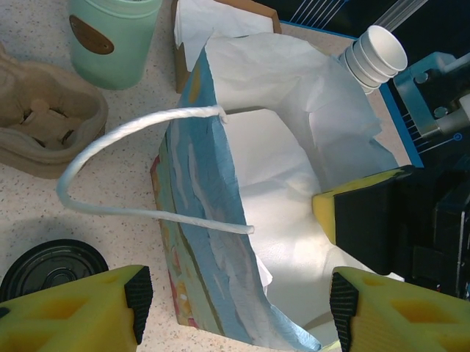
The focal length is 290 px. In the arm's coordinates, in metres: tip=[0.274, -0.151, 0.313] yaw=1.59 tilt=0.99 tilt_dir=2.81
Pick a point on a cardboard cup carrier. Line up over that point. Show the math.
Cardboard cup carrier: at (44, 118)
Where the gripper would land: (123, 298)
Gap right in the picture: about -0.121 m
Gap up in the picture: about 0.185 m
Picture right, in the arm's axes = (cos(yaw), sin(yaw)) = (cos(1.59), sin(1.59)) = (-0.019, 1.000)
Picture up, in the arm's axes = (-sin(yaw), cos(yaw)) = (-1.000, -0.019)
Move = gap right * picture right + gap up * picture up = -0.121 * (-0.019, 1.000) + 0.185 * (-1.000, -0.019) = (-0.183, -0.125) m
Target = tip + move = (0.274, -0.151) + (-0.183, -0.125) = (0.091, -0.276) m
Length of the move = sqrt((-0.183)^2 + (-0.125)^2) = 0.222 m
Lined up before the move (within 0.02 m)? 0.222 >= 0.02, so no
